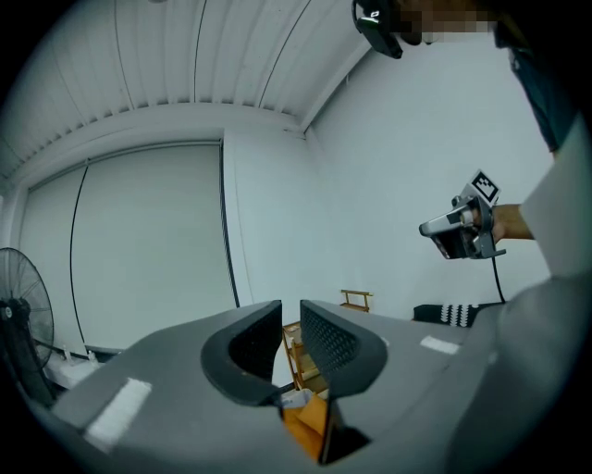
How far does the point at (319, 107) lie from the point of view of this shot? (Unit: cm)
121.4 cm

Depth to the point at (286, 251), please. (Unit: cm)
112.9 cm

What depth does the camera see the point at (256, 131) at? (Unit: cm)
129.9 cm

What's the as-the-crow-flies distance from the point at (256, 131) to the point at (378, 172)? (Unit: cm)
130.5 cm

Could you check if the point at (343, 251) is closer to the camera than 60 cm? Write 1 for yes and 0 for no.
0

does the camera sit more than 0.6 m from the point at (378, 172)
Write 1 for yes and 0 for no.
1

